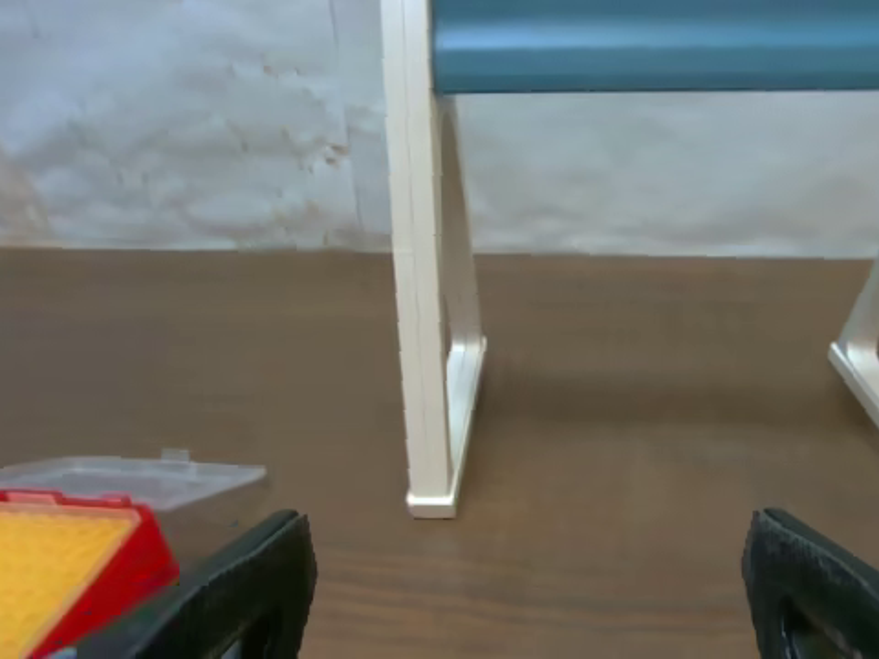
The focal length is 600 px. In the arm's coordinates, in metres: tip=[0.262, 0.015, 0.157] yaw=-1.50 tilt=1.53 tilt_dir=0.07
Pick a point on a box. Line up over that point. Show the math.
Box: at (37, 561)
Spot straight below the gripper: below the image
Offset right in the image ~ -0.196 m
Offset up in the image ~ 0.083 m
Image right, in the arm's axes = (cos(yaw), sin(yaw)) = (cos(-1.50), sin(-1.50)) = (0.071, -0.997)
Image up, in the arm's axes = (-sin(yaw), cos(yaw)) = (0.997, 0.071)
Move = offset right * image right + offset up * image up = -0.196 * (0.071, -0.997) + 0.083 * (0.997, 0.071) = (0.069, 0.201) m
Goal = tip + move = (0.262, 0.015) + (0.069, 0.201) = (0.331, 0.216) m
Distance to move = sqrt(0.069**2 + 0.201**2) = 0.213 m
Lined up before moving (within 0.02 m)? 0.213 >= 0.02, so no
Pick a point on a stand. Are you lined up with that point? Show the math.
Stand: at (715, 44)
Spot straight below the gripper: below the image
Offset right in the image ~ 0.073 m
Offset up in the image ~ 0.201 m
Image right, in the arm's axes = (cos(yaw), sin(yaw)) = (cos(-1.50), sin(-1.50)) = (0.071, -0.997)
Image up, in the arm's axes = (-sin(yaw), cos(yaw)) = (0.997, 0.071)
Move = offset right * image right + offset up * image up = 0.073 * (0.071, -0.997) + 0.201 * (0.997, 0.071) = (0.206, -0.059) m
Goal = tip + move = (0.262, 0.015) + (0.206, -0.059) = (0.468, -0.044) m
Distance to move = sqrt(0.206**2 + (-0.059)**2) = 0.214 m
Lined up (within 0.02 m)? 0.214 >= 0.02, so no
